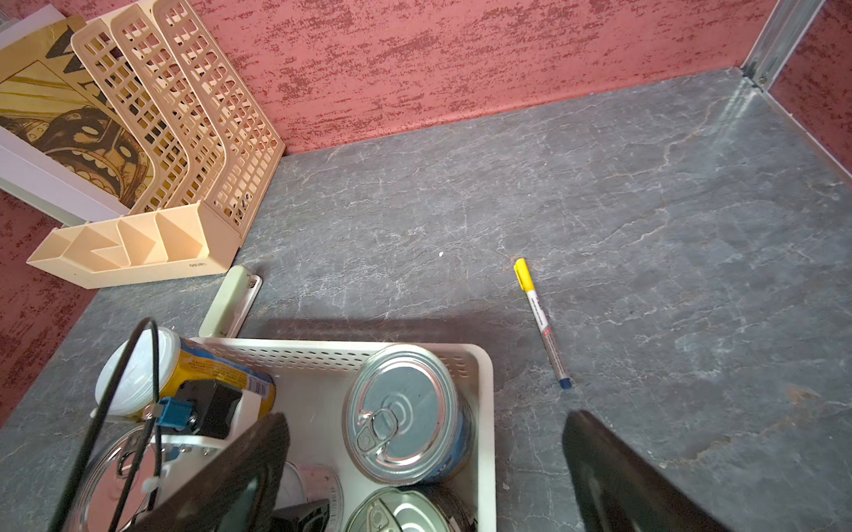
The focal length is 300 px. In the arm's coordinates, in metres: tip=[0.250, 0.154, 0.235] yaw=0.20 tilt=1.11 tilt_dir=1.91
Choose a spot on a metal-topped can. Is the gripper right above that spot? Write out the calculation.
Metal-topped can: pixel (415, 391)
Where the gripper would land: (477, 465)
Gap right in the image ≈ -0.038 m
Gap up in the image ≈ 0.041 m
Image right, in the arm's axes = (cos(yaw), sin(yaw)) = (cos(0.20), sin(0.20)) = (0.980, 0.199)
Image up, in the arm's axes = (-sin(yaw), cos(yaw)) = (-0.199, 0.980)
Move = gap right × image right + gap up × image up = -0.038 × (0.980, 0.199) + 0.041 × (-0.199, 0.980) = (-0.045, 0.033) m
New position = tip + move = (0.250, 0.154) + (-0.045, 0.033) = (0.205, 0.187) m
Distance to move = √((-0.045)² + 0.033²) = 0.056 m
Lined up (within 0.02 m)? 0.056 ≥ 0.02, so no
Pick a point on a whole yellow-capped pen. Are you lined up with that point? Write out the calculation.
Whole yellow-capped pen: pixel (541, 322)
Where the gripper would land: (477, 465)
Gap right in the image ≈ 0.071 m
Gap up in the image ≈ 0.124 m
Image right, in the arm's axes = (cos(yaw), sin(yaw)) = (cos(0.20), sin(0.20)) = (0.980, 0.199)
Image up, in the arm's axes = (-sin(yaw), cos(yaw)) = (-0.199, 0.980)
Move = gap right × image right + gap up × image up = 0.071 × (0.980, 0.199) + 0.124 × (-0.199, 0.980) = (0.045, 0.136) m
New position = tip + move = (0.250, 0.154) + (0.045, 0.136) = (0.295, 0.290) m
Distance to move = √(0.045² + 0.136²) = 0.143 m
Lined up (within 0.02 m)? 0.143 ≥ 0.02, so no
